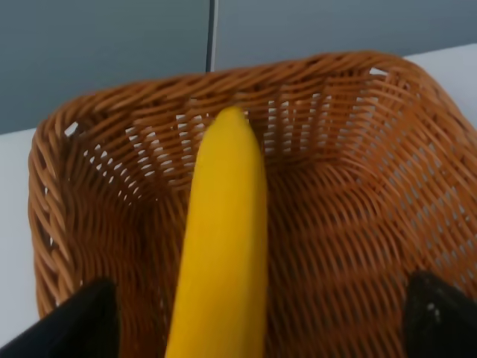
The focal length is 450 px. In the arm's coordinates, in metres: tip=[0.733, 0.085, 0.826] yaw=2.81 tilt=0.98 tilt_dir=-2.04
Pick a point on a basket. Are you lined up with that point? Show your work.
Basket: pixel (358, 224)
Going straight down, the gripper lands at: (210, 356)
Offset right in the image ≈ 0.072 m
Offset up in the image ≈ 0.064 m
Image right, in the arm's axes = (cos(yaw), sin(yaw)) = (cos(2.81), sin(2.81)) = (-0.946, 0.326)
Image up, in the arm's axes = (-sin(yaw), cos(yaw)) = (-0.326, -0.946)
Move = offset right × image right + offset up × image up = 0.072 × (-0.946, 0.326) + 0.064 × (-0.326, -0.946) = (-0.089, -0.037) m
Goal = tip + move = (0.733, 0.085) + (-0.089, -0.037) = (0.644, 0.048) m
Length of the move = √((-0.089)² + (-0.037)²) = 0.096 m
Lined up (within 0.02 m)? 0.096 ≥ 0.02, so no
